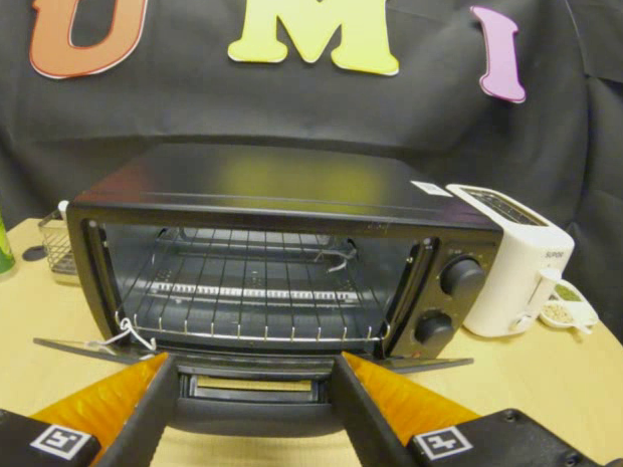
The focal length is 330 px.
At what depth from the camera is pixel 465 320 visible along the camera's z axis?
36.3 centimetres

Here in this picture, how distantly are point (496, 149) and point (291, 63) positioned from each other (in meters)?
0.51

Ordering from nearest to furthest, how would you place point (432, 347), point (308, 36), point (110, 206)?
point (110, 206), point (432, 347), point (308, 36)

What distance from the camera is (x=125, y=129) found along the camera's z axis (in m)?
0.51

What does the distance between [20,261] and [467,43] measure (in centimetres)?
102.3

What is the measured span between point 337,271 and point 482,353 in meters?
0.22

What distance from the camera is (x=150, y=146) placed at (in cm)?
53.0

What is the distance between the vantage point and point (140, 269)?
28.6cm

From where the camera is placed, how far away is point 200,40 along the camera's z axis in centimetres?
49.1

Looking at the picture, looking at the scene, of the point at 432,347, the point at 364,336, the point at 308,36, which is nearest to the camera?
the point at 432,347

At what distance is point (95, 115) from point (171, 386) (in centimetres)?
60.0

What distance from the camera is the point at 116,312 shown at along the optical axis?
23.3cm

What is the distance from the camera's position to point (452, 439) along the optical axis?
67 mm

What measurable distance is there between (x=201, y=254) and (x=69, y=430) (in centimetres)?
35.1

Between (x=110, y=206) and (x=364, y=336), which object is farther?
(x=364, y=336)

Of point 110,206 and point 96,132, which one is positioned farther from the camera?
point 96,132

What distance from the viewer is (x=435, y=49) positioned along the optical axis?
57.5cm

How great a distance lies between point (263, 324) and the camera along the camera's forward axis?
0.30 m

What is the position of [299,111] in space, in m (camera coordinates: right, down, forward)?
(-0.015, -0.256, 0.569)

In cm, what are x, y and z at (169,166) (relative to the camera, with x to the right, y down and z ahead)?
(-12.7, -7.2, 27.3)

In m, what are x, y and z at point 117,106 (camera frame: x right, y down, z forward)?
(-0.348, -0.277, 0.491)

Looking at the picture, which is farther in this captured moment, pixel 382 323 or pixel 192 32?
pixel 192 32

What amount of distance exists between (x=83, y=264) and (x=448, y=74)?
0.74 metres
